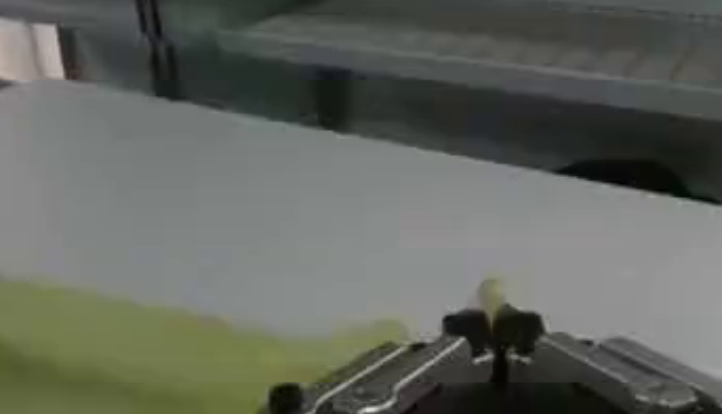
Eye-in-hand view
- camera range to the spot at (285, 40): 119.1 cm.
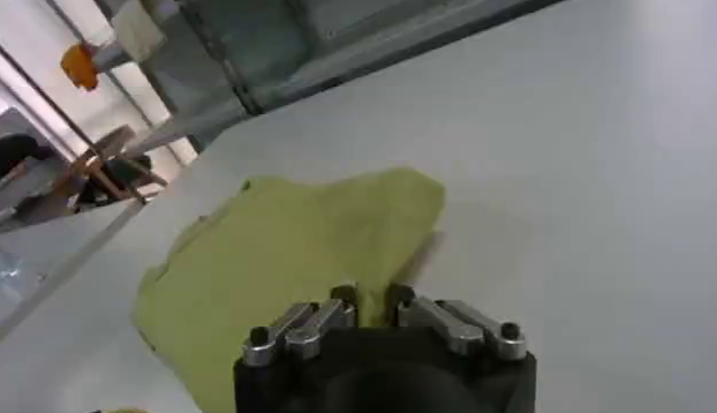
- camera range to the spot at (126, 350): 31.9 cm.
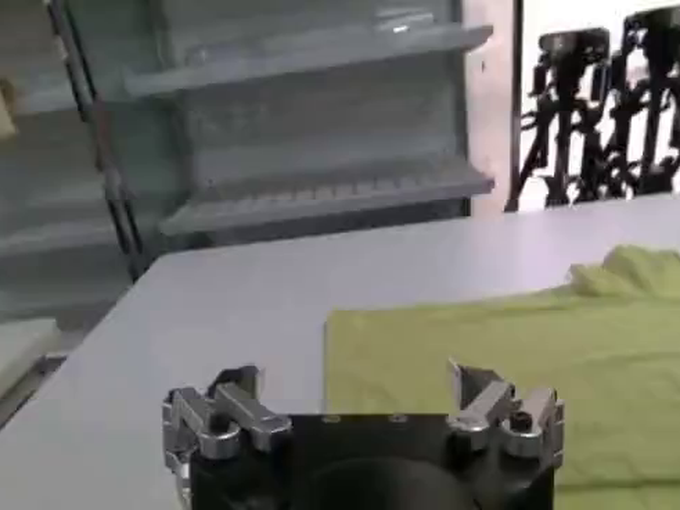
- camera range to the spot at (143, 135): 122.0 cm.
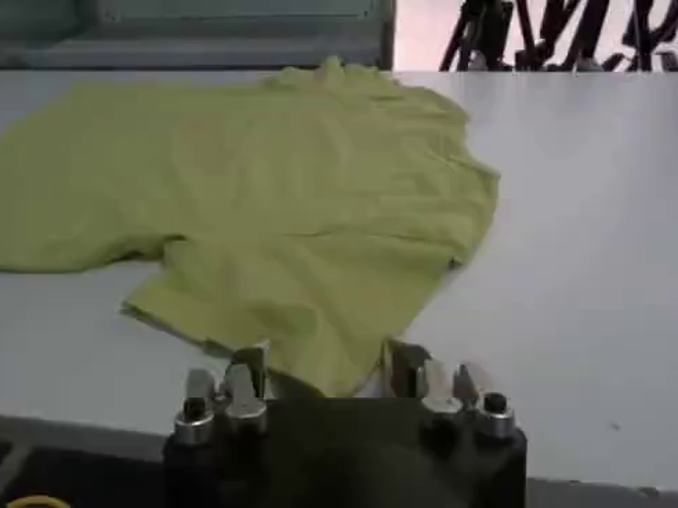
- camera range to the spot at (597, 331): 24.8 cm.
